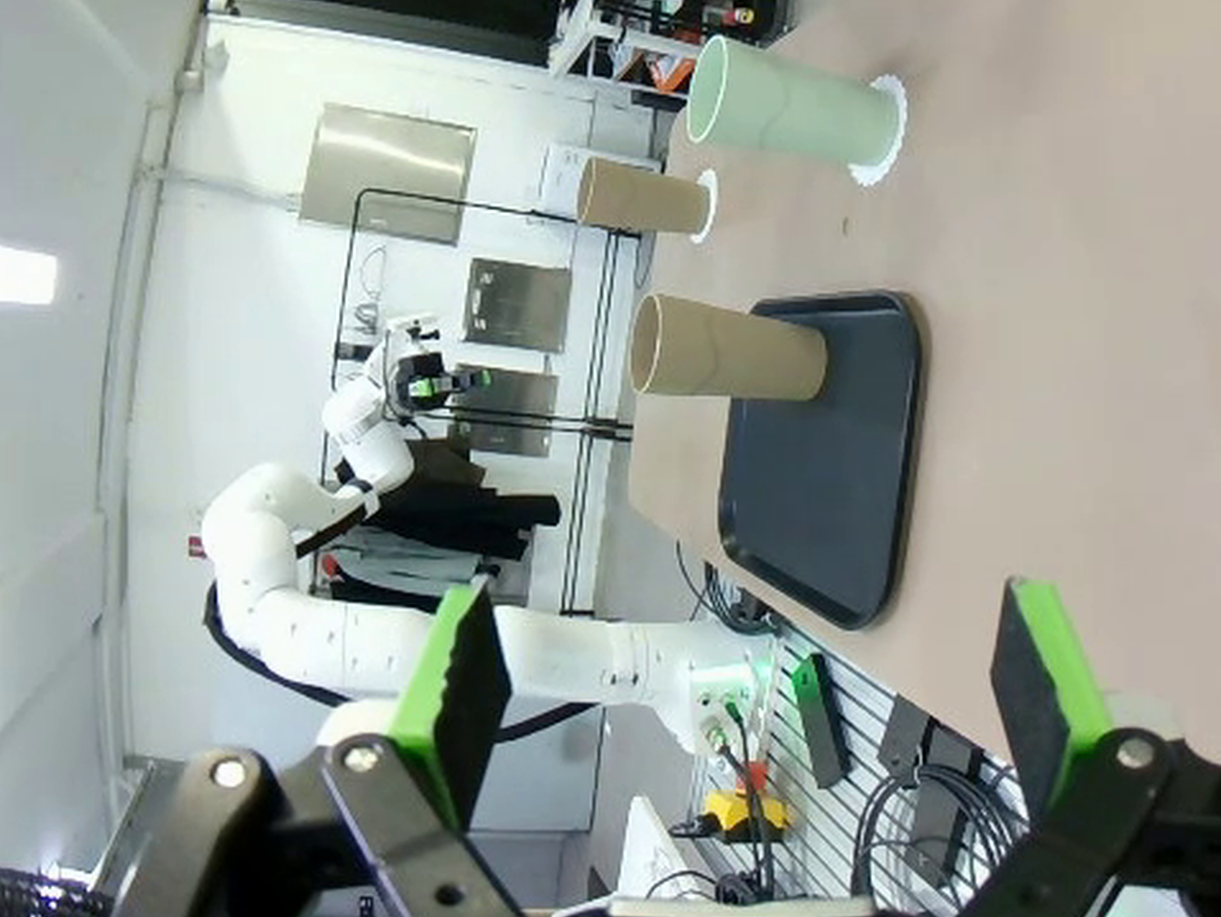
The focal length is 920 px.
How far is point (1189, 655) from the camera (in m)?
0.39
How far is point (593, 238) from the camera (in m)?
4.71
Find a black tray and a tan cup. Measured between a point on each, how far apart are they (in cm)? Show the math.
Black tray: at (816, 473), depth ≈ 78.8 cm
Tan cup: at (690, 346), depth ≈ 74.1 cm
Gap in the image plane ≈ 15.5 cm
Depth gap = 78.8 − 74.1 = 4.7 cm
Straight-line distance = √(gap in the image plane² + depth gap²) = √(15.5² + 4.7²) = 16.2 cm
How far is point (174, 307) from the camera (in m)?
4.07
